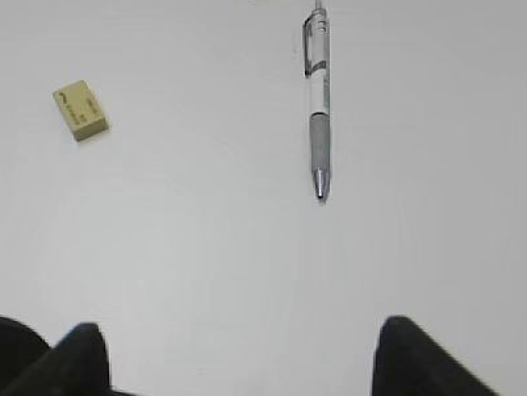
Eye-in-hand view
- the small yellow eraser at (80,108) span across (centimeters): 2.1
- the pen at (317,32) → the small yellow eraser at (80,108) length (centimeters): 15.6
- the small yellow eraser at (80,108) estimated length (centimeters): 3.4
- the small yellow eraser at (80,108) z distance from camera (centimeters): 38.7
